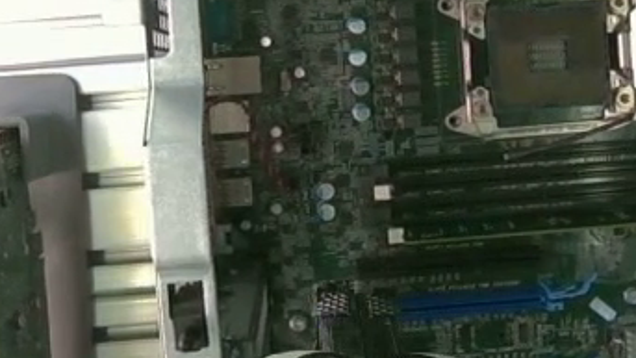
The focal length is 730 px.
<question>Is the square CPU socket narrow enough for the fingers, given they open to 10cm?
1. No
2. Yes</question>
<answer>2</answer>
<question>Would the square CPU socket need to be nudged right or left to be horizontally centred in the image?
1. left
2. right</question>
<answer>1</answer>
